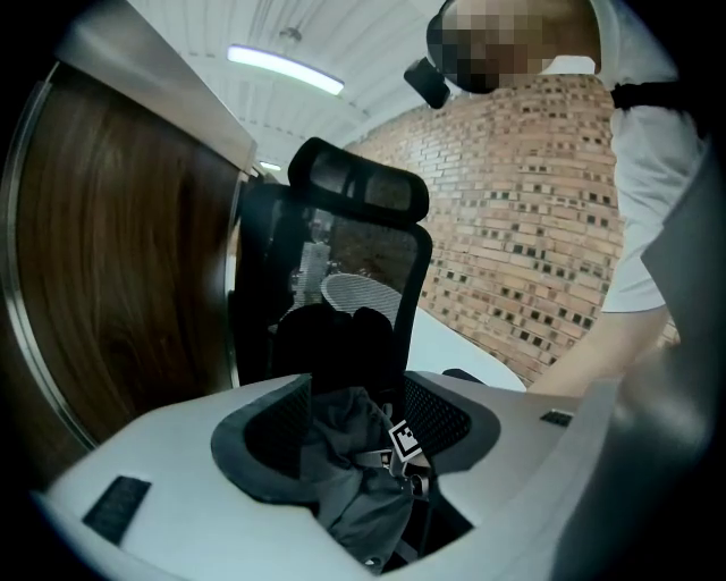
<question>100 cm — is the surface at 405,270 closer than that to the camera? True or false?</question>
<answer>True</answer>
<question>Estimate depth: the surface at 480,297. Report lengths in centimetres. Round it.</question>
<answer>Roughly 87 cm</answer>
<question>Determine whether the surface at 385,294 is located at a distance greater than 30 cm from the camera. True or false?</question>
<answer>True</answer>
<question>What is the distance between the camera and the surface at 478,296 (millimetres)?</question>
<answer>Roughly 880 mm</answer>
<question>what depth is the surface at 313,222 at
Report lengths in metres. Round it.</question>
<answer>Roughly 0.39 m</answer>
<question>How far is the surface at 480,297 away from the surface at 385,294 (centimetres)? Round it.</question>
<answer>Roughly 74 cm</answer>
